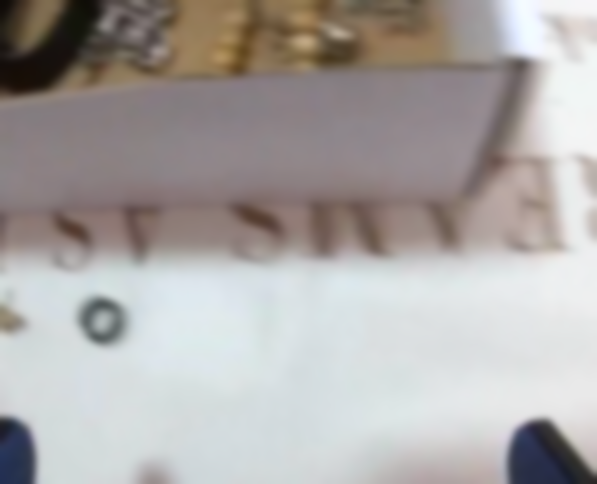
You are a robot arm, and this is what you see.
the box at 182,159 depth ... 5 inches
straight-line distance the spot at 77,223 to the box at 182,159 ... 2 inches
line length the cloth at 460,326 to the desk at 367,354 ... 1 inch
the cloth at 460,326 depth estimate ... 6 inches
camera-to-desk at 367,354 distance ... 6 inches
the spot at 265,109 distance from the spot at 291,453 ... 4 inches
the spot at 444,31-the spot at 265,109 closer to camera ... the spot at 265,109
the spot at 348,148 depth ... 5 inches
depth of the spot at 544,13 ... 7 inches
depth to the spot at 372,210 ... 6 inches
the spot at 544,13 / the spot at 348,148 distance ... 4 inches
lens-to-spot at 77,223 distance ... 7 inches
